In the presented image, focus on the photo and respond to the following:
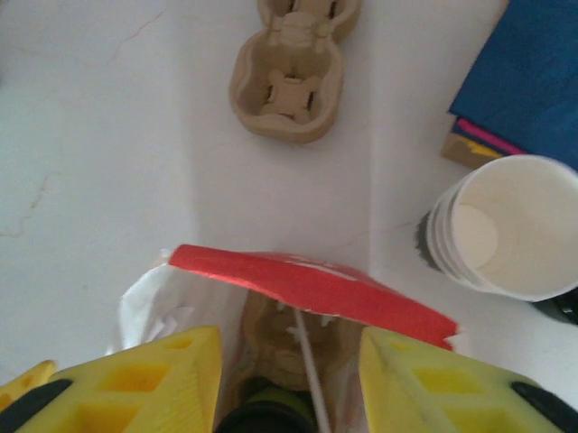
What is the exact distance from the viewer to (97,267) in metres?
0.409

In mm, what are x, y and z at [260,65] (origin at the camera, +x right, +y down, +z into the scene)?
(-27, -154, 359)

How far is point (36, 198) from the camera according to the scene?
429 millimetres

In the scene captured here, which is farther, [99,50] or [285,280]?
[99,50]

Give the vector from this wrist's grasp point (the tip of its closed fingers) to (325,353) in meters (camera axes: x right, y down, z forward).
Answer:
(0.037, 0.102, 0.257)

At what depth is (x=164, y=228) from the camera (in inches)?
16.00

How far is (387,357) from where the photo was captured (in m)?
0.073

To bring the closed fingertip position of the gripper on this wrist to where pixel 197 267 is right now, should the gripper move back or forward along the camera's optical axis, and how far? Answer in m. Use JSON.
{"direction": "forward", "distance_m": 0.037}

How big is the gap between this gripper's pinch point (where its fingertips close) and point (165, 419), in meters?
0.044

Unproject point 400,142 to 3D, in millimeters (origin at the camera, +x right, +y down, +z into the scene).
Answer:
(124, -82, 389)

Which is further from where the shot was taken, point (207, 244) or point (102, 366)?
point (207, 244)

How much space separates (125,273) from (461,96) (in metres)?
0.392

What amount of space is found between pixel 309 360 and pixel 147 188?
262mm

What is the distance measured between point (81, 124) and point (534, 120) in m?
0.488

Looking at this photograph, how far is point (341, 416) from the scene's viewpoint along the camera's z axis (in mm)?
343

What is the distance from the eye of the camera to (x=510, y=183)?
252 millimetres

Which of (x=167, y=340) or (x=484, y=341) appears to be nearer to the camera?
(x=167, y=340)

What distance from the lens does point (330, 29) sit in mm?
341

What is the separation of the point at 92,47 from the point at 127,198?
205 millimetres

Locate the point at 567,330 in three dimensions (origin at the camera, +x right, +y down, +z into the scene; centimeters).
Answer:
(27.7, 11.3, 34.7)

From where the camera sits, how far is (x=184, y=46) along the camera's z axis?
17.04 inches

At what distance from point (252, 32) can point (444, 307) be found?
380 millimetres

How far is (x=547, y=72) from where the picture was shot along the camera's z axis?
313 millimetres

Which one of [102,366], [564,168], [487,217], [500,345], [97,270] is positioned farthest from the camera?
[97,270]

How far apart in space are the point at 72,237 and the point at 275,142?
264 millimetres

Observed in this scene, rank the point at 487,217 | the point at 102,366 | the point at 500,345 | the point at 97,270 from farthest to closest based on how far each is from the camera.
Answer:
the point at 97,270
the point at 500,345
the point at 487,217
the point at 102,366

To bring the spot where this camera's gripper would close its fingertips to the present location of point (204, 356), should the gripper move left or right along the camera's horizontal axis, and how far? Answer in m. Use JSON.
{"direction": "left", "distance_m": 0.019}
